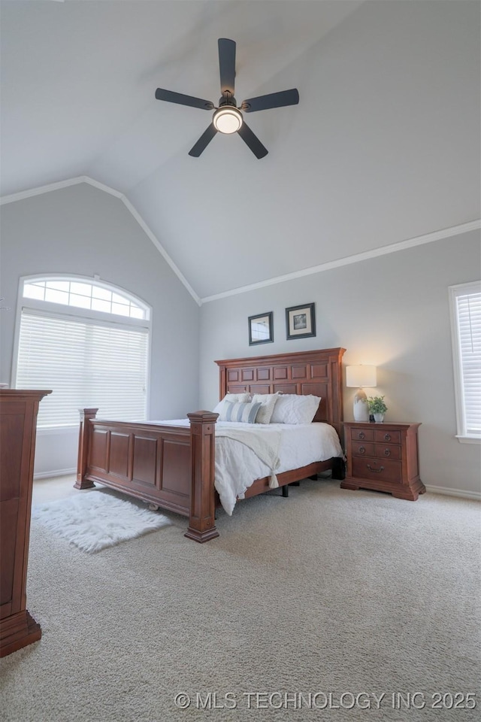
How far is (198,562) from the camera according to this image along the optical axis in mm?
2150

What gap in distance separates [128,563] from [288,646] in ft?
3.76

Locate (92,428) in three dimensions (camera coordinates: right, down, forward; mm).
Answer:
(-1680, 761, 3887)

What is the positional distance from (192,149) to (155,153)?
4.93 feet

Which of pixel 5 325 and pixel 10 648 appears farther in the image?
pixel 5 325

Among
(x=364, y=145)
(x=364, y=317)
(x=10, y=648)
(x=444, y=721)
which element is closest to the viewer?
(x=444, y=721)

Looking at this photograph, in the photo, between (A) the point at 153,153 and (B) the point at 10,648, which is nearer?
(B) the point at 10,648

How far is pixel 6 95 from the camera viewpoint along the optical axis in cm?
259

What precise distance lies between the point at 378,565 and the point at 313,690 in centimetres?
107

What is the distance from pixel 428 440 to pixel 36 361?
4.82 metres

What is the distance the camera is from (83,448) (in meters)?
3.90

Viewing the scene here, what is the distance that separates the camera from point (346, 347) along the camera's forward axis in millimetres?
4590

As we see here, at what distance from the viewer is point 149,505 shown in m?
3.17

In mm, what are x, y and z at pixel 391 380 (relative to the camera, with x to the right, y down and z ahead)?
(1830, 232, 4148)

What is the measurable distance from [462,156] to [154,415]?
5166 millimetres

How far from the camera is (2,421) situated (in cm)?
145

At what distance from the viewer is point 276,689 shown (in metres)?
1.22

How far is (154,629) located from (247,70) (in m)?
4.47

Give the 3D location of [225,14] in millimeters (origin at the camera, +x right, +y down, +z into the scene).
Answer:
(-118, -2798, 2775)

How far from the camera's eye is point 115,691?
47.4 inches

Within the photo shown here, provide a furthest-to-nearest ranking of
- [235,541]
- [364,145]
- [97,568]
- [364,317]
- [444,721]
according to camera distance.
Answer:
1. [364,317]
2. [364,145]
3. [235,541]
4. [97,568]
5. [444,721]

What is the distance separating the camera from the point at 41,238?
177 inches
